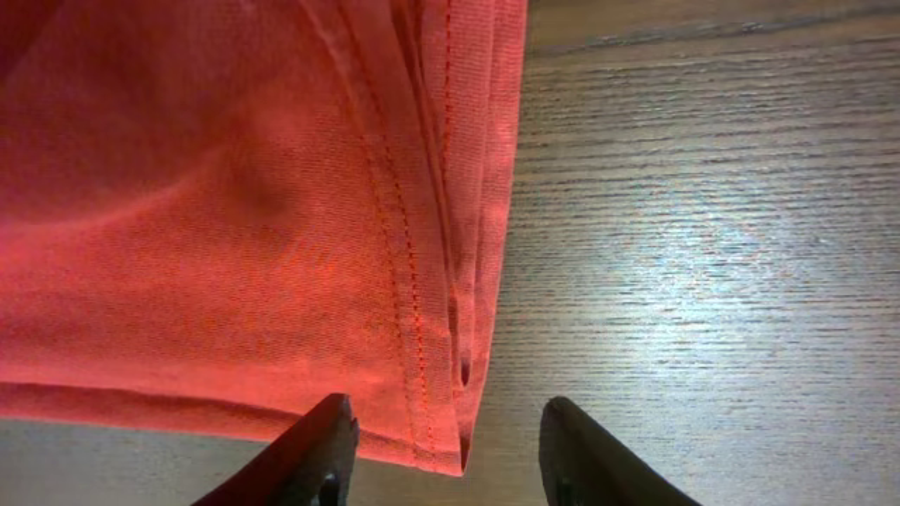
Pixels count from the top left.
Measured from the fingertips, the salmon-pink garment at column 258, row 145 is 0.073 meters away.
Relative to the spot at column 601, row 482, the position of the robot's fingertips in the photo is higher.
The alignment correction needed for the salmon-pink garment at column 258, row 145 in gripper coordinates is 0.043 meters left and 0.050 meters up.
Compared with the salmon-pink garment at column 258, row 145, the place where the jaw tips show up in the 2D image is lower.
